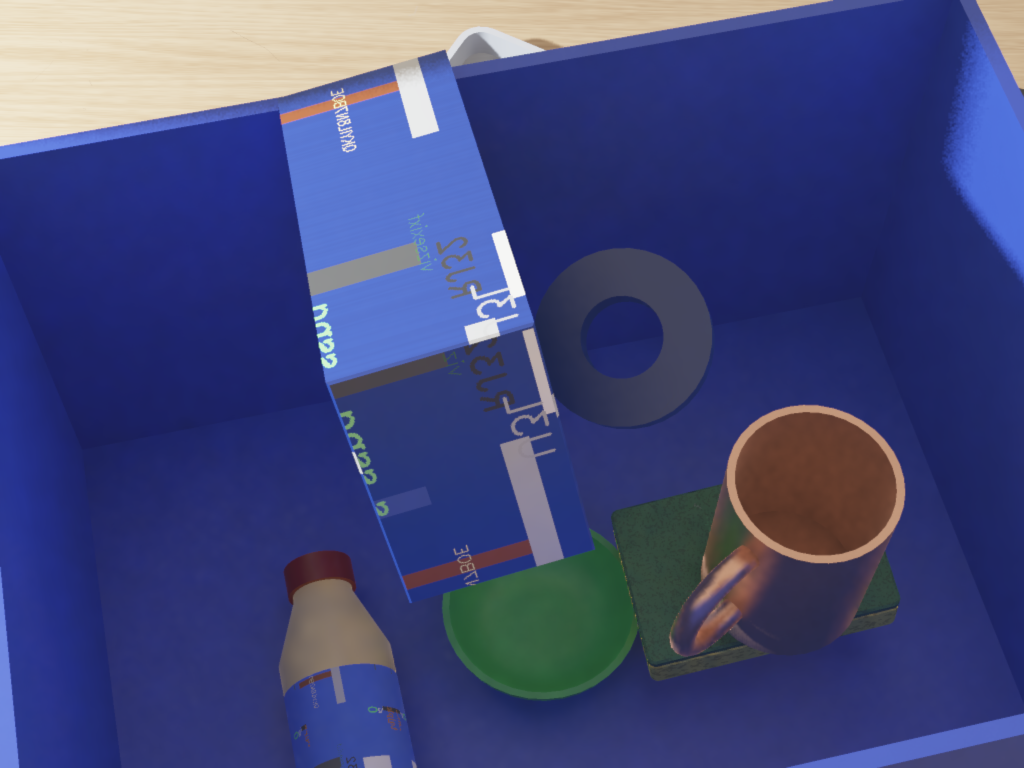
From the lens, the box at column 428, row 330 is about 0.553 m away.
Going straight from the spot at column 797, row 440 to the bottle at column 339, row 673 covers 0.211 m.
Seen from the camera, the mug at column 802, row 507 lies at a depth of 0.739 m.
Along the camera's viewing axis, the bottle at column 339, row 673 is 0.734 m out.
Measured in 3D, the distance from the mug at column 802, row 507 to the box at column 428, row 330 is 0.246 m.
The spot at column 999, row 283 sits 0.717 m from the camera.
